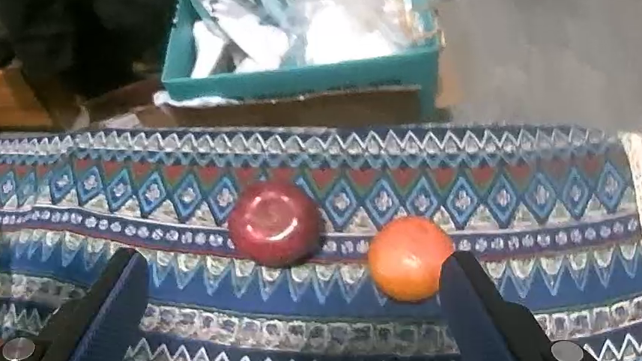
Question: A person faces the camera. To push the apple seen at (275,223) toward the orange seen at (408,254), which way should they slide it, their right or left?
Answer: Left.

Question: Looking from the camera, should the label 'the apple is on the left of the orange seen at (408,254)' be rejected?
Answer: No.

